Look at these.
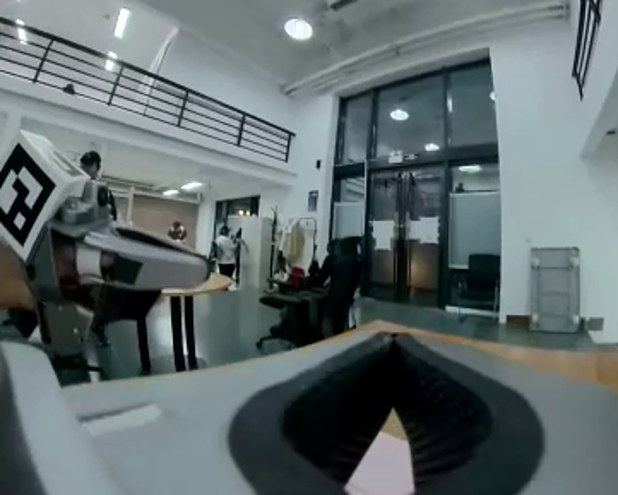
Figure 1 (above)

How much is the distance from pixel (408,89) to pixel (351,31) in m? Around 1.80 m
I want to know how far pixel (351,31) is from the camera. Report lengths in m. Around 4.32 m
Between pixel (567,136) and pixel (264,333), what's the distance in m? Around 4.81 m
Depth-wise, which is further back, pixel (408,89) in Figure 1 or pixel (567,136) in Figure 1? Pixel (408,89) in Figure 1
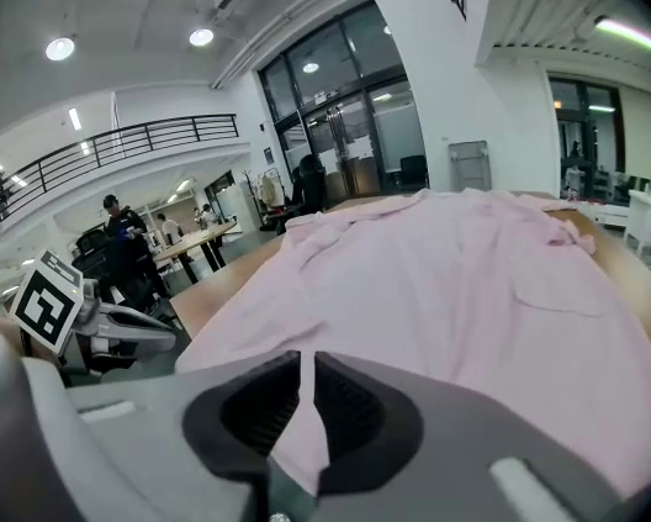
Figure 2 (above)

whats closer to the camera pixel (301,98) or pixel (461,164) Pixel (461,164)
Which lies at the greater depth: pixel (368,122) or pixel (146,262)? Pixel (368,122)
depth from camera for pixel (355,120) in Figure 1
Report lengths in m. Around 5.40 m
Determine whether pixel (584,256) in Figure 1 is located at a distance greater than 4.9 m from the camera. No
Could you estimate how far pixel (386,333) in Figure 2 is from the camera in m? Around 0.19 m
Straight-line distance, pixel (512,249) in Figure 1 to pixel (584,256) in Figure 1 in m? Around 1.00 m
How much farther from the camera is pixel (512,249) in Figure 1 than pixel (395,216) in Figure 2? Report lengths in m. 2.27 m
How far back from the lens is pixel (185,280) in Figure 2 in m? Around 2.85 m
